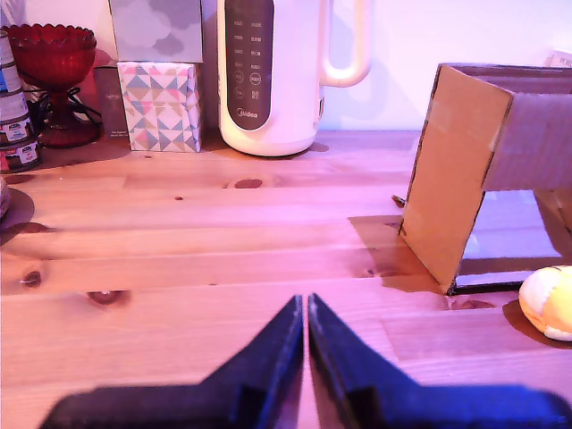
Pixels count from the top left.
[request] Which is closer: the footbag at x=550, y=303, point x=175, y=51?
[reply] the footbag at x=550, y=303
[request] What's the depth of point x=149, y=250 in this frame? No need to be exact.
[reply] 38 cm
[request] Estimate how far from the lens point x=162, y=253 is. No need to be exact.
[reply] 38 cm
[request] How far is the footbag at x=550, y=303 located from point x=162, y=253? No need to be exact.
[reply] 32 cm
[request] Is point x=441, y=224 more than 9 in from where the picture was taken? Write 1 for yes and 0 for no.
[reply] 1
